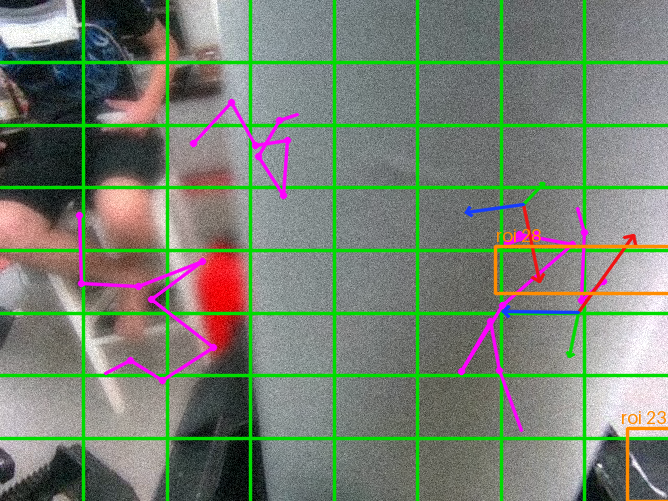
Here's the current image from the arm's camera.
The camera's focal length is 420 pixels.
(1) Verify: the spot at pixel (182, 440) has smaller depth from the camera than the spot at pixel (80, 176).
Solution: yes
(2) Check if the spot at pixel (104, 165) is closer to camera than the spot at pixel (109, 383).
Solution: yes
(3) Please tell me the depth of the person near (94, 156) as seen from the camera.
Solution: approximately 1088 millimetres
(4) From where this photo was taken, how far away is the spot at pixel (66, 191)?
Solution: approximately 1067 millimetres
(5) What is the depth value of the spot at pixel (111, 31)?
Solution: approximately 1057 millimetres
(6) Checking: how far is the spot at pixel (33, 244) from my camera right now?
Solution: approximately 1008 millimetres
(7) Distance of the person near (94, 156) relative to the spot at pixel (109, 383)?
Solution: approximately 649 millimetres
